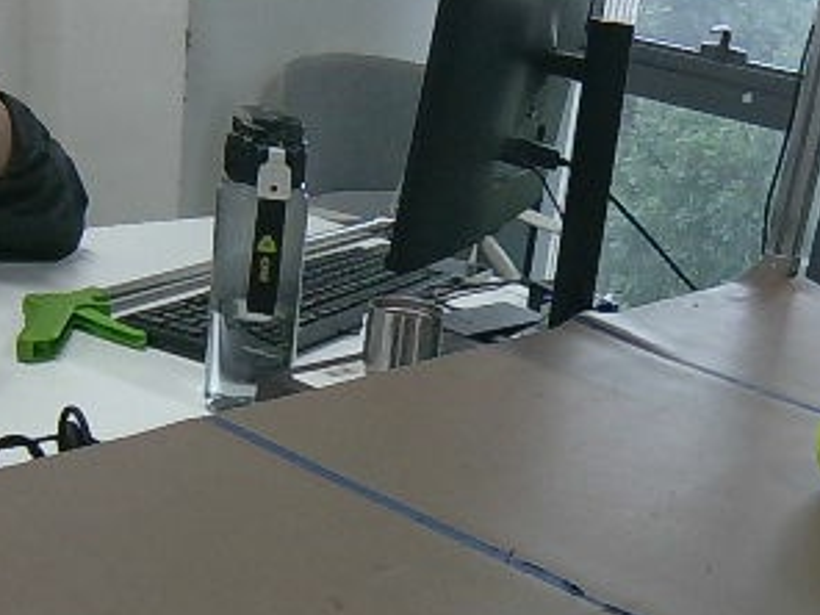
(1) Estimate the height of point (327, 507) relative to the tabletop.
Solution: 0.0 cm
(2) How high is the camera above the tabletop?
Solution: 28.8 cm
